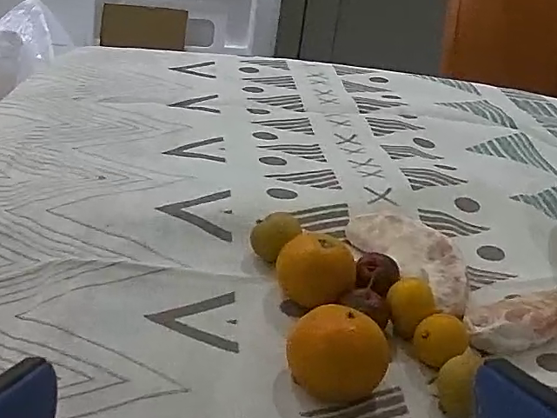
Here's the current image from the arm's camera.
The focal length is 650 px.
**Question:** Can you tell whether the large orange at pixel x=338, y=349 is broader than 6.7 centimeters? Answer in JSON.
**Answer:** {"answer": false}

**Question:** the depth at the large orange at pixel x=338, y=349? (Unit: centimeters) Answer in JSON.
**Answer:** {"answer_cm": 25.5}

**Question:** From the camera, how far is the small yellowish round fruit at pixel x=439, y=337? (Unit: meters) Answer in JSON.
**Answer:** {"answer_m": 0.282}

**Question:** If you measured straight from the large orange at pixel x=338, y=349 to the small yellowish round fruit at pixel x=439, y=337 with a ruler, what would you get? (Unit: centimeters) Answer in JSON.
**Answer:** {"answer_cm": 5.6}

